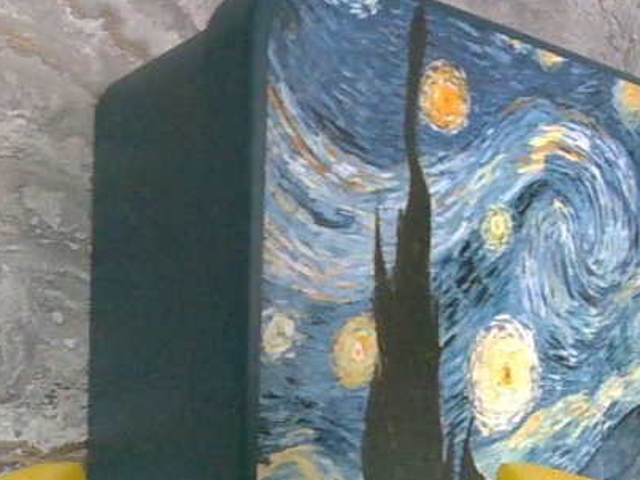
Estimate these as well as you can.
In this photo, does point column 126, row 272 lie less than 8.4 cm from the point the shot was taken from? no
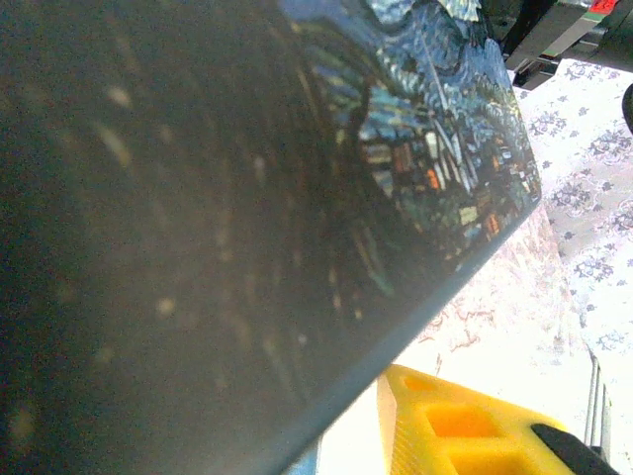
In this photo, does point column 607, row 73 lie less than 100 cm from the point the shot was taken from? yes
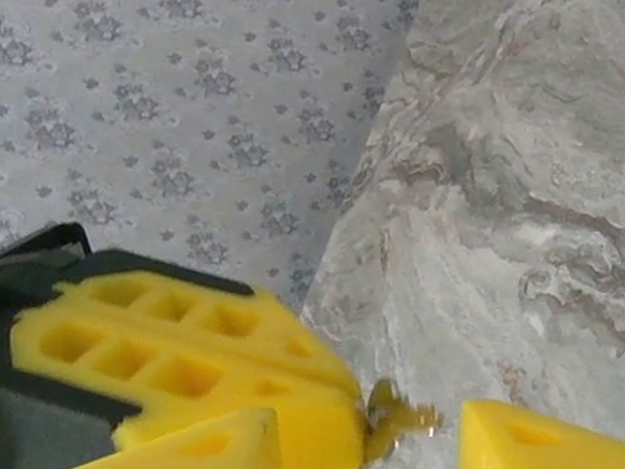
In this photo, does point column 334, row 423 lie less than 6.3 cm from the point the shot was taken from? no
